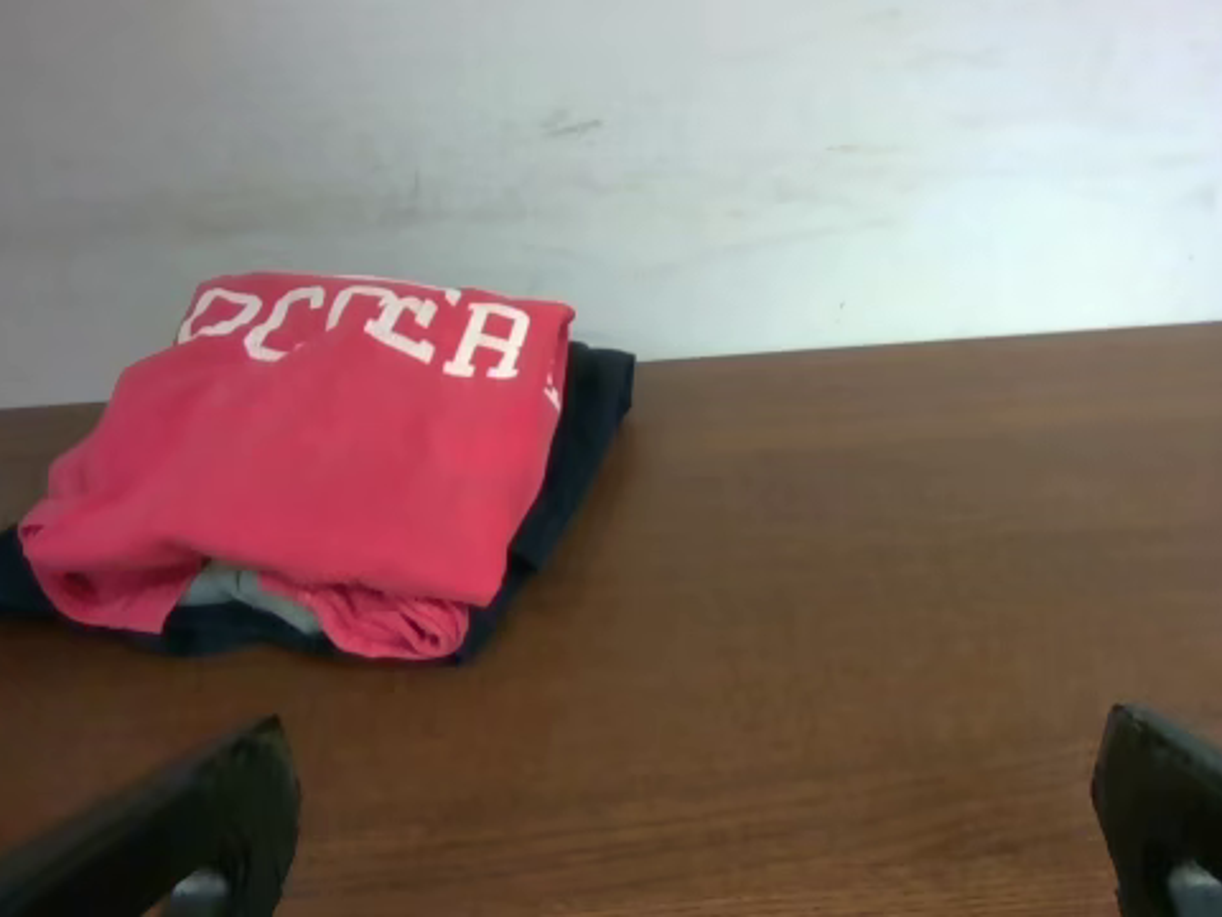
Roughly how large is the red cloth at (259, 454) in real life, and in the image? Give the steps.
Physical span ≈ 19.1 cm
Endpoints: (89, 437), (540, 483)
Span in the image = sqrt((540 - 89)^2 + (483 - 437)^2) = 453 px
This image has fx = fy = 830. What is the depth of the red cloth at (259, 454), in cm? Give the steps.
Distance = focal length * physical span / span in the image = 830 * 19.1 / 453 = 35.0 cm
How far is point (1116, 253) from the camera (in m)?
0.607
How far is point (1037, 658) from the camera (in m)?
0.342
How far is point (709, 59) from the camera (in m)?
0.524
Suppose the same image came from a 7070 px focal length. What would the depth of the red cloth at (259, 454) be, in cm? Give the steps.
Distance = focal length * physical span / span in the image = 7070 * 19.1 / 453 = 298.1 cm
